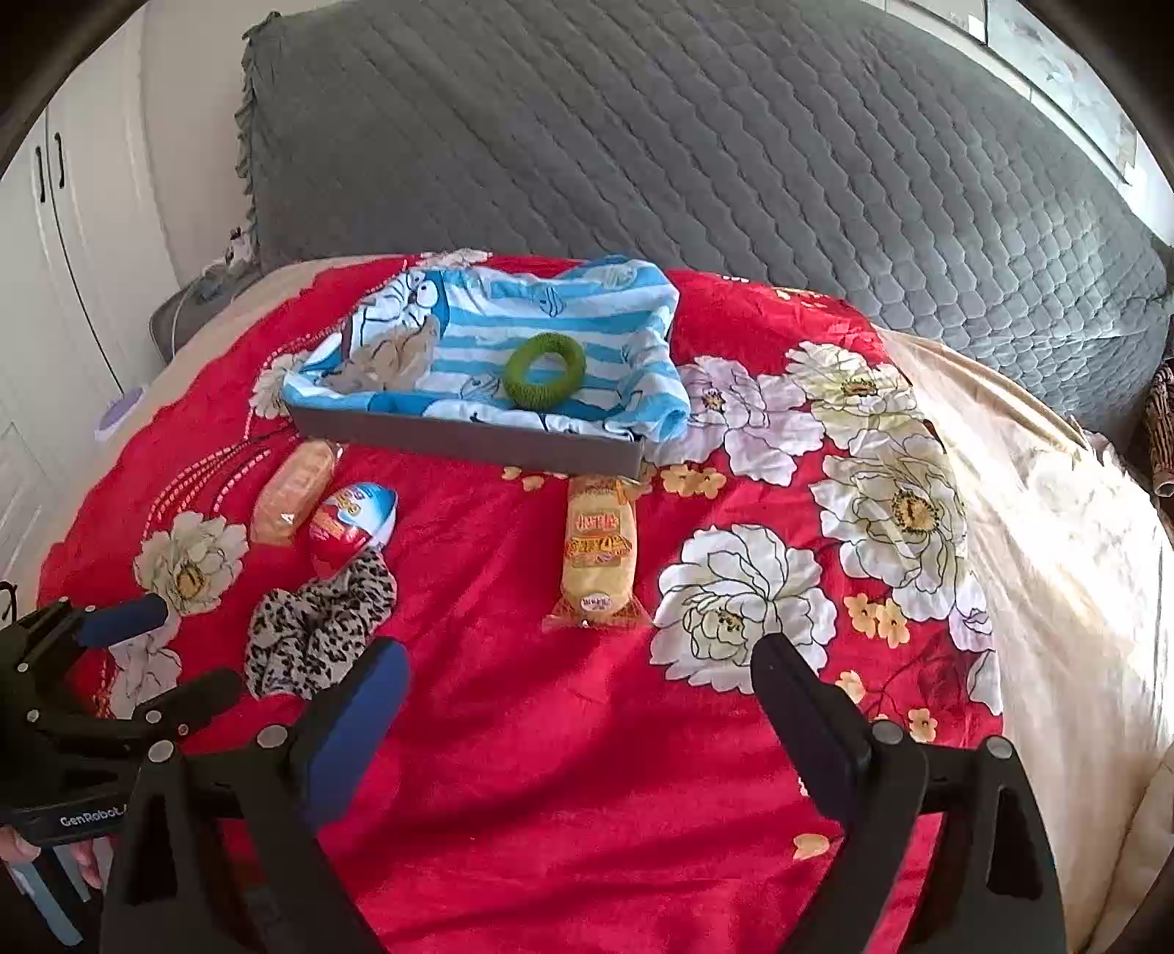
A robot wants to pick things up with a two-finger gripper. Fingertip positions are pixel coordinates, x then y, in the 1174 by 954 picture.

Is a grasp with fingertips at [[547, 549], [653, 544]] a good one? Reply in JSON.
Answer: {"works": true}

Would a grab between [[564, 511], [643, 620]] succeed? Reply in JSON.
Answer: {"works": false, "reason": "finger_hits_object"}

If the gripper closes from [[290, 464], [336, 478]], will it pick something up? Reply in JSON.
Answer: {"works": true}

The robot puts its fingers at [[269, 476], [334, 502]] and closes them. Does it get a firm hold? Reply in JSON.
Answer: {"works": true}

